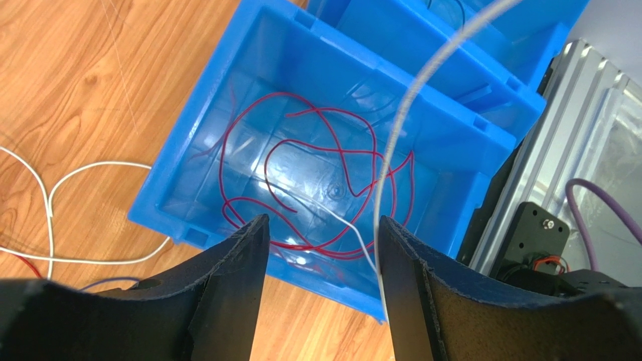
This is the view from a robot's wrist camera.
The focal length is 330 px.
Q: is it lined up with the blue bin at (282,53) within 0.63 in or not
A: No
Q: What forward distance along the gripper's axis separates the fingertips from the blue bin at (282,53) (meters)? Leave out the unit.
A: 0.141
